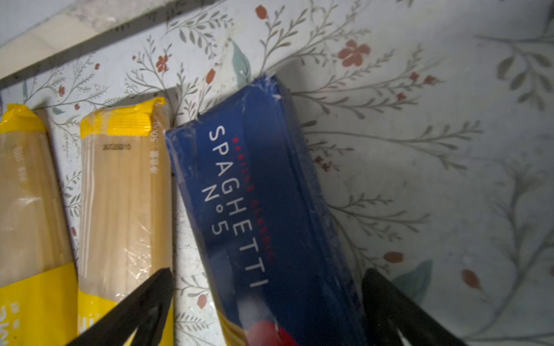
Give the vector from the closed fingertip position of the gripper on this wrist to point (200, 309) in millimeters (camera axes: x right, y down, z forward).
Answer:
(-48, 46, 48)

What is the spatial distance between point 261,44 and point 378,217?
4.66 inches

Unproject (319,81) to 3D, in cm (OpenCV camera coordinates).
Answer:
(3.0, -4.7, 11.2)

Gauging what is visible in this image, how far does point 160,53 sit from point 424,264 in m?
0.215

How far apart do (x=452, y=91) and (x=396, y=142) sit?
31 millimetres

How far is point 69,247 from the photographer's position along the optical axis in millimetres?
193

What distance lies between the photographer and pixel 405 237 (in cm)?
9.8

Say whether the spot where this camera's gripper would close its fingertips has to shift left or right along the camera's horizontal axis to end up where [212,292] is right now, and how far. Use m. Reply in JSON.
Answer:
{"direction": "left", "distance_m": 0.024}

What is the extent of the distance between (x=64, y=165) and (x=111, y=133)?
0.395 ft

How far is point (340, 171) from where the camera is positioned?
0.108 m

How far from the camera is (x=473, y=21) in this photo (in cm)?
8.8

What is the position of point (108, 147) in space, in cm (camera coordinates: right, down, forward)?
(-11.1, -1.4, 13.6)

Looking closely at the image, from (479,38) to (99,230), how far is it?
9.44 inches

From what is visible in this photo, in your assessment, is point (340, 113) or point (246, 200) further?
point (340, 113)

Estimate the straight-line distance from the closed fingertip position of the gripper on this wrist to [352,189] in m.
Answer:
0.063

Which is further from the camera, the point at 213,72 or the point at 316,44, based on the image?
the point at 213,72

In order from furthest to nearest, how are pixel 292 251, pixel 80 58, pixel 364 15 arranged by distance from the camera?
pixel 80 58 > pixel 364 15 > pixel 292 251

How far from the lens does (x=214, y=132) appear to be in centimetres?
9.2

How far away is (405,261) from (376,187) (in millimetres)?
37

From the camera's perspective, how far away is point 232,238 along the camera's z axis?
8.6 cm

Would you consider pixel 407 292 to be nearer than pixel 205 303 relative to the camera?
Yes

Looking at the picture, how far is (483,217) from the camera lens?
8.8cm

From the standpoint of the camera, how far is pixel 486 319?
0.088 meters

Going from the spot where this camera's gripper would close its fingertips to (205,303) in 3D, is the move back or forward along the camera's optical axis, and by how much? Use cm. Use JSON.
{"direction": "forward", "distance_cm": 4.6}

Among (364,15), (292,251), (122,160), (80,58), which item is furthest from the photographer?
(80,58)

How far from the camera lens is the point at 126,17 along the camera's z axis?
8.8 cm

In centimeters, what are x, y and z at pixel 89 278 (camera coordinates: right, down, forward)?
(-12.7, 7.4, 13.9)
